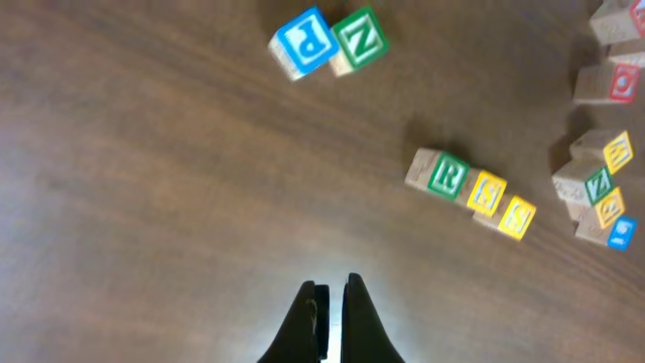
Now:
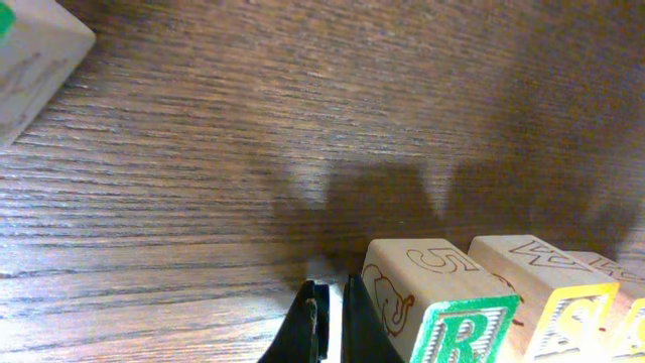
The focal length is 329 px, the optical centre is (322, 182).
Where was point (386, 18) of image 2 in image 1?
[442, 73]
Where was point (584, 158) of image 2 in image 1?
[505, 150]
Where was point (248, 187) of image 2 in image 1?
[389, 112]
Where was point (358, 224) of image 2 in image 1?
[417, 140]
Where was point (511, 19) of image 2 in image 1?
[480, 86]
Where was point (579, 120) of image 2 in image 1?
[503, 132]
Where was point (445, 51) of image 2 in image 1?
[458, 89]
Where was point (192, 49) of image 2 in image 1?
[389, 66]
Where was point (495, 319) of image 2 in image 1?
[462, 172]
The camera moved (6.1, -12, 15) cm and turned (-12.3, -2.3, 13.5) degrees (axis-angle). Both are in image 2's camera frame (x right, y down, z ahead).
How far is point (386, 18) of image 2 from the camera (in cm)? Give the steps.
In image 1: (442, 73)
Lens distortion: small
With the camera's turn undone = (442, 73) rotated by (12.3, 2.3, -13.5) degrees = (430, -46)
Disparity in y = -46 - 18 = -64 px
Pixels from centre = -46 - 182 = -228 px
Depth = (focal length * move down - pixels from centre * move ahead) / disparity = (329 * (-12) - (-228) * 15) / (-64) = (-3948 - (-3420)) / (-64) = -528 / (-64) = 8.2 cm
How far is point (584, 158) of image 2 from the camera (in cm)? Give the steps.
In image 1: (505, 150)
Lens distortion: small
With the camera's turn undone = (505, 150) rotated by (12.3, 2.3, -13.5) degrees = (512, 27)
Disparity in y = 27 - 158 = -131 px
Pixels from centre = 27 - 182 = -155 px
Depth = (focal length * move down - pixels from centre * move ahead) / disparity = (329 * (-12) - (-155) * 15) / (-131) = (-3948 - (-2325)) / (-131) = -1623 / (-131) = 12.4 cm
